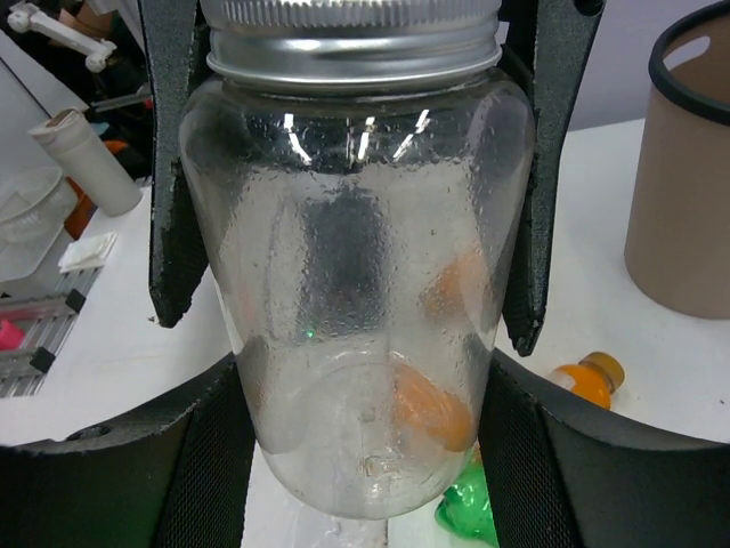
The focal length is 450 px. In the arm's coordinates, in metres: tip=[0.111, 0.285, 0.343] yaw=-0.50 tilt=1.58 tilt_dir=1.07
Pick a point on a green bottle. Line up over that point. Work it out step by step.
Green bottle: pixel (464, 508)
Where the gripper would land: (458, 526)
Offset right in the picture ≈ 0.007 m
Offset up in the picture ≈ 0.012 m
Picture right, in the arm's axes = (cos(yaw), sin(yaw)) = (cos(-0.50), sin(-0.50)) = (0.878, -0.479)
Picture up, in the arm's axes = (-sin(yaw), cos(yaw)) = (0.479, 0.878)
Move = offset right × picture right + offset up × picture up = 0.007 × (0.878, -0.479) + 0.012 × (0.479, 0.878) = (0.012, 0.007) m
Target = tip + move = (0.111, 0.285) + (0.012, 0.007) = (0.123, 0.292) m
Distance to move = √(0.012² + 0.007²) = 0.014 m
Lined up to begin with (within 0.02 m)? 0.014 < 0.02, so yes
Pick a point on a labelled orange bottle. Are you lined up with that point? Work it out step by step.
Labelled orange bottle: pixel (597, 376)
Where the gripper would land: (458, 526)
Offset right in the picture ≈ 0.141 m
Offset up in the picture ≈ 0.116 m
Picture right, in the arm's axes = (cos(yaw), sin(yaw)) = (cos(-0.50), sin(-0.50)) = (0.878, -0.479)
Picture up, in the arm's axes = (-sin(yaw), cos(yaw)) = (0.479, 0.878)
Move = offset right × picture right + offset up × picture up = 0.141 × (0.878, -0.479) + 0.116 × (0.479, 0.878) = (0.179, 0.034) m
Target = tip + move = (0.111, 0.285) + (0.179, 0.034) = (0.290, 0.319) m
Distance to move = √(0.179² + 0.034²) = 0.182 m
Lined up (within 0.02 m)? 0.182 ≥ 0.02, so no
